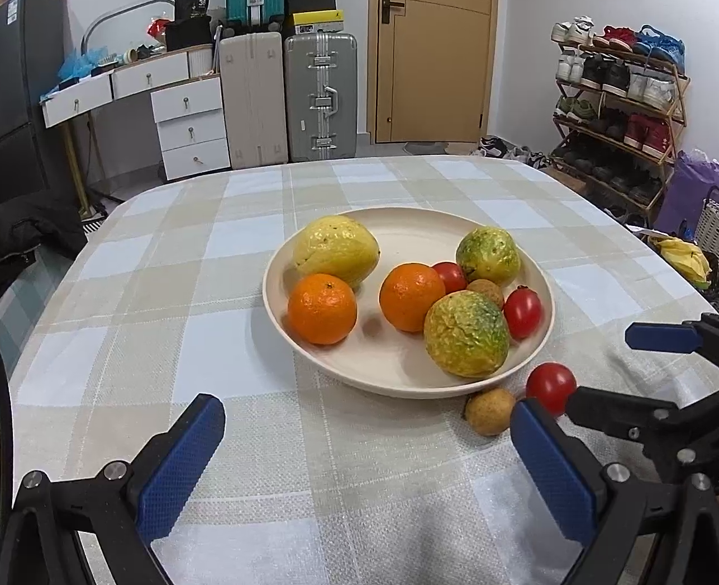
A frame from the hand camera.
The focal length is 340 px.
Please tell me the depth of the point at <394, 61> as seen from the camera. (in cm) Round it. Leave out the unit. 184
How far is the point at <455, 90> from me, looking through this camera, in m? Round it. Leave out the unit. 2.05
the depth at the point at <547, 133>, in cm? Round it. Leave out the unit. 177
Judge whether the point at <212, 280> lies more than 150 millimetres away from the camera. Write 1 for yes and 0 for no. 1
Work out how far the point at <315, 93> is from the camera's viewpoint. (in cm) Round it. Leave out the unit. 137
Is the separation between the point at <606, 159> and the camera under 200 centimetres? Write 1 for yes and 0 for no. 1
